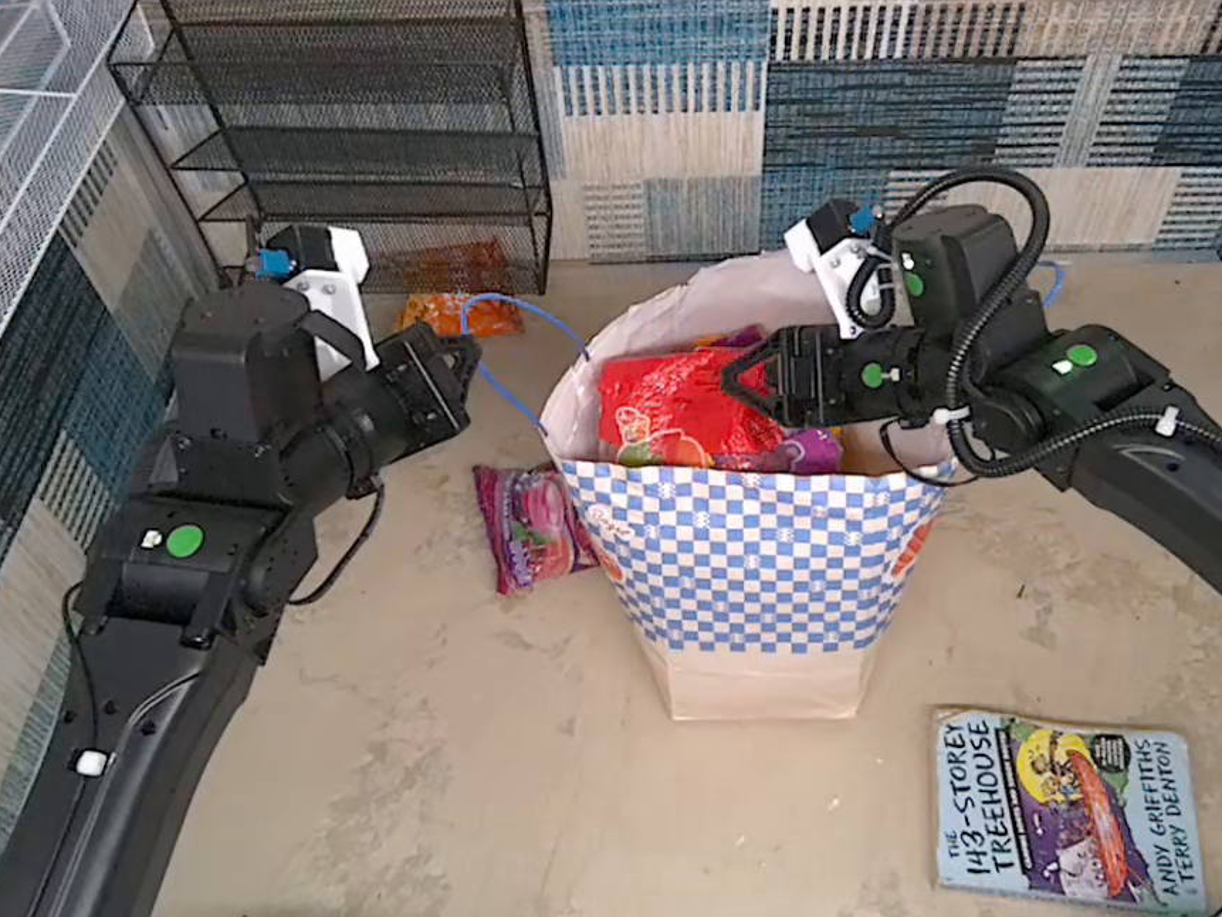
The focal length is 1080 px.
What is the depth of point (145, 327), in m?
1.136
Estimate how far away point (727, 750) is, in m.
0.883
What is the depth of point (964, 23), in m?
1.060
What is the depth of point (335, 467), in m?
0.566
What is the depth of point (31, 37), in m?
0.907
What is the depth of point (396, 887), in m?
0.818
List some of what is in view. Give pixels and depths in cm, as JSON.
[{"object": "treehouse children's book", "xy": [1028, 804], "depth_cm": 83.1}, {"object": "black wire shelf rack", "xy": [400, 110], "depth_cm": 111.7}]
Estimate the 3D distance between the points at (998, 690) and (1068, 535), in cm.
18.0
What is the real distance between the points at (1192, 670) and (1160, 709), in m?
0.051
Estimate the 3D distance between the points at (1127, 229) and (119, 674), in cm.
115.2
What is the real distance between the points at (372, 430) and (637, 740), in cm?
43.1
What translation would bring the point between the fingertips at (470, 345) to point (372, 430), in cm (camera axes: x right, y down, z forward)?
-3.0, 5.0, -12.0
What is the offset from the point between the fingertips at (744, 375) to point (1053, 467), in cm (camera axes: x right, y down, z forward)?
15.7, 4.9, -20.1
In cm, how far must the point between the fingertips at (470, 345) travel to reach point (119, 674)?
31.5
